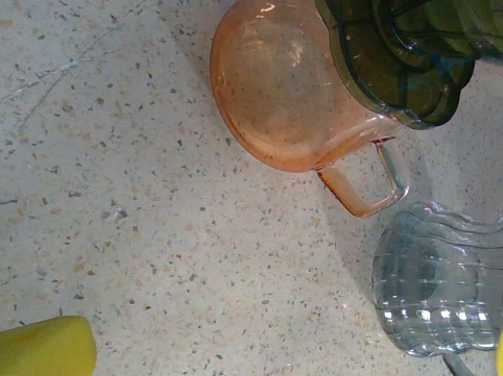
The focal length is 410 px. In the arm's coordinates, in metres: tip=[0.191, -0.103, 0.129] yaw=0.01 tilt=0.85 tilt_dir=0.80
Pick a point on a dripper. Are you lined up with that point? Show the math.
Dripper: at (425, 16)
Spot straight below the gripper: (133, 282)
Gap right in the image ~ 0.062 m
Gap up in the image ~ 0.100 m
Image right, in the arm's axes = (cos(yaw), sin(yaw)) = (cos(0.01), sin(0.01)) = (1.000, 0.010)
Image up, in the arm's axes = (-sin(yaw), cos(yaw)) = (-0.010, 1.000)
Move = gap right * image right + gap up * image up = 0.062 * (1.000, 0.010) + 0.100 * (-0.010, 1.000) = (0.061, 0.101) m
Target = tip + move = (0.191, -0.103) + (0.061, 0.101) = (0.252, -0.002) m
Length of the move = sqrt(0.061**2 + 0.101**2) = 0.118 m
Lined up (within 0.02 m)? 0.118 >= 0.02, so no
